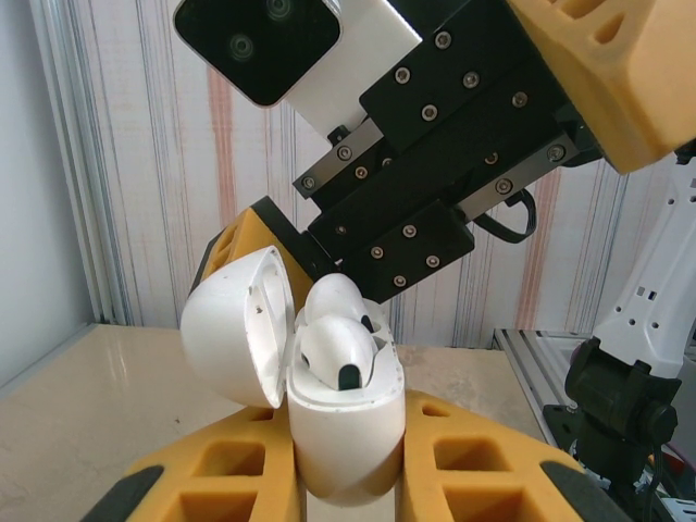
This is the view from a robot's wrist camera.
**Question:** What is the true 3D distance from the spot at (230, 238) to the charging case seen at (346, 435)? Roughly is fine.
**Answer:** 98 mm.

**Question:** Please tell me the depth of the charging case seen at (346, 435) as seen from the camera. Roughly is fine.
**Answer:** 67 mm.

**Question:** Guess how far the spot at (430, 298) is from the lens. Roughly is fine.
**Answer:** 760 mm.

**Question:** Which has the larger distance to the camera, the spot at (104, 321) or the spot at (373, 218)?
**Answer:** The spot at (104, 321).

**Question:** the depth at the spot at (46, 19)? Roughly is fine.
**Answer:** 644 mm.

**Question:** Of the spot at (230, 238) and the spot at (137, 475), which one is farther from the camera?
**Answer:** The spot at (230, 238).

